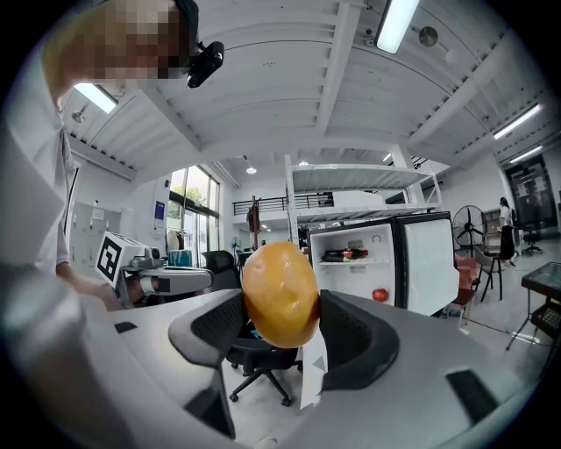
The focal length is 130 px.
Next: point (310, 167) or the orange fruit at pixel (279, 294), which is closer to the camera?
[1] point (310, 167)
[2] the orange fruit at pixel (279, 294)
2
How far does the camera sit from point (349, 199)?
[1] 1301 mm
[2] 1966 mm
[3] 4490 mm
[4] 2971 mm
3
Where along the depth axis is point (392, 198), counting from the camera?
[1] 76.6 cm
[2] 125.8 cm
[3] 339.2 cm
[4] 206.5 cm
3
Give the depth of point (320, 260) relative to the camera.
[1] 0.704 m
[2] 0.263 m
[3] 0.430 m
1
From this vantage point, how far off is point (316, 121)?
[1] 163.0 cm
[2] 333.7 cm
1
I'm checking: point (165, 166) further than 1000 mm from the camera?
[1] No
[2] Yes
2
